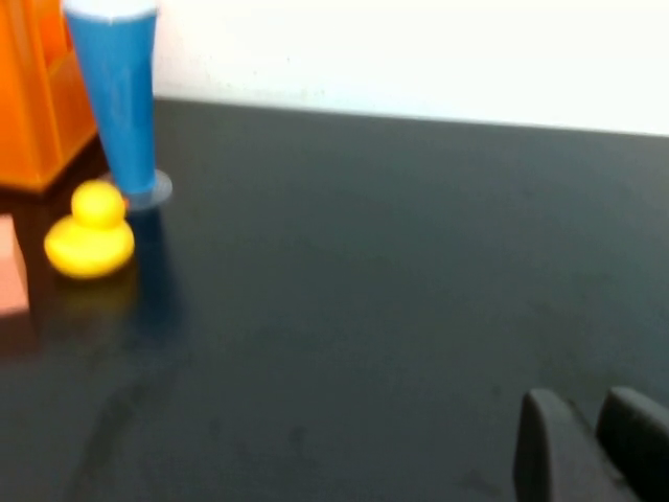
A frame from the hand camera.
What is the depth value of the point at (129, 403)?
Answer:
32.4 centimetres
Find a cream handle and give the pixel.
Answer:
not in view
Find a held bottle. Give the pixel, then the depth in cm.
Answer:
not in this picture
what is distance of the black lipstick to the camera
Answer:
no black lipstick in view
